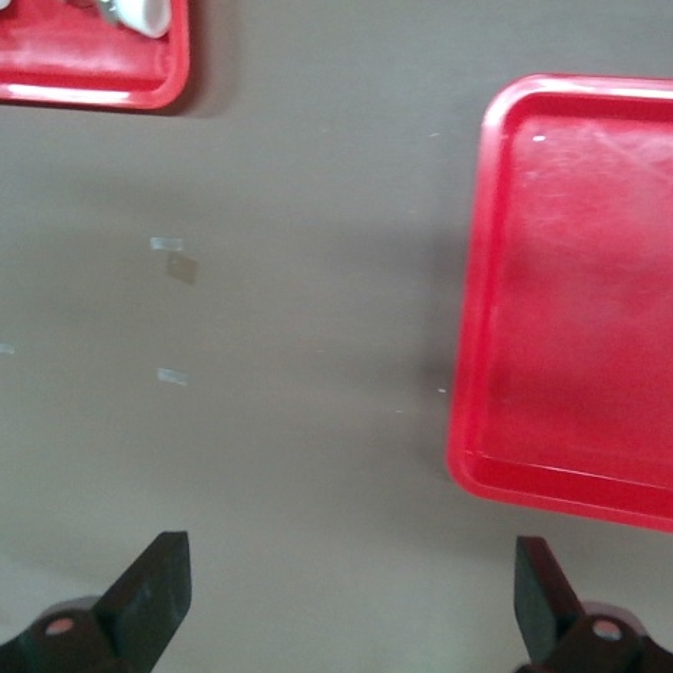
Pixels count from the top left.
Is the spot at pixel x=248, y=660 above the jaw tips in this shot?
no
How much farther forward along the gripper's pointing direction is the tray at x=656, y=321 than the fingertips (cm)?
26.7 cm
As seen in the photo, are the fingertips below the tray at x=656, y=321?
yes
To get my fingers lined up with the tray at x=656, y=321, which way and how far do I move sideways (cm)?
right: 21.5 cm
